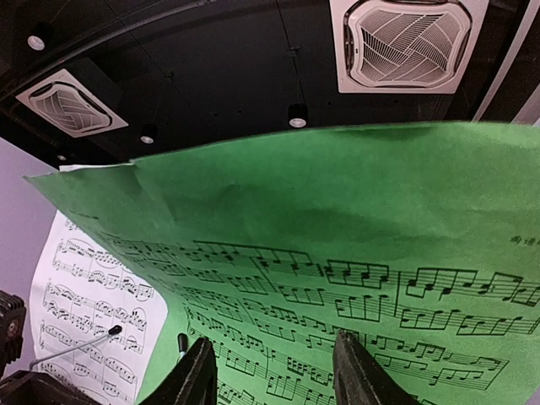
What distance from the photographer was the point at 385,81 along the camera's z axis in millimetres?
1849

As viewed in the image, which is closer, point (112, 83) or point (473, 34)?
point (473, 34)

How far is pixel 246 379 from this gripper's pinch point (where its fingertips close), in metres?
0.07

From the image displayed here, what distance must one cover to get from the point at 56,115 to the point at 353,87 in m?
2.75

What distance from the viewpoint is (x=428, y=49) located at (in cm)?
148.1

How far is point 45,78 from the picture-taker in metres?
1.72

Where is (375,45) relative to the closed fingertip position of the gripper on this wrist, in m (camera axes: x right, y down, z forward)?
(0.646, -1.020, 1.440)

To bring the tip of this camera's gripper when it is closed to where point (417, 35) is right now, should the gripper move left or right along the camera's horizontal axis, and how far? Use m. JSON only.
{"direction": "right", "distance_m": 0.876}

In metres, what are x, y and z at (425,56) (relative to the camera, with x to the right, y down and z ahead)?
(1.012, -0.947, 1.548)

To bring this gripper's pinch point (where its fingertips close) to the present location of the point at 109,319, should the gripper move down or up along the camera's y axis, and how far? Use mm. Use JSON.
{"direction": "down", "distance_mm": 49}

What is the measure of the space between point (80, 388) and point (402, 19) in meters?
1.89

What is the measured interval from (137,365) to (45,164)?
0.82m

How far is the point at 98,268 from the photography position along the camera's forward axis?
0.24 m

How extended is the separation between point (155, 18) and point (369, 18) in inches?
53.14

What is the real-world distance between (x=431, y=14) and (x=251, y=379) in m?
1.84

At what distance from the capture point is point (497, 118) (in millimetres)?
2033

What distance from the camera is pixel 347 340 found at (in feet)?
0.28

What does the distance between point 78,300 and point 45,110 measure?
9.568 ft

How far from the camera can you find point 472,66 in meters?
1.61

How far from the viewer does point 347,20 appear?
4.591ft

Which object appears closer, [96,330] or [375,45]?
[96,330]

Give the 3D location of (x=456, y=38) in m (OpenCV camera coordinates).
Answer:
(1.159, -1.018, 1.346)

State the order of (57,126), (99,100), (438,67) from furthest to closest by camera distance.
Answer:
(57,126) → (99,100) → (438,67)

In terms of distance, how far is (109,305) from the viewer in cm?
21.4

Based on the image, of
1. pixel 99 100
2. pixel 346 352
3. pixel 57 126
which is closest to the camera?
pixel 346 352

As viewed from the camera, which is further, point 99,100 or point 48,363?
point 99,100

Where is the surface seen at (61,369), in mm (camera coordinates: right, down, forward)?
(-211, 169, 200)
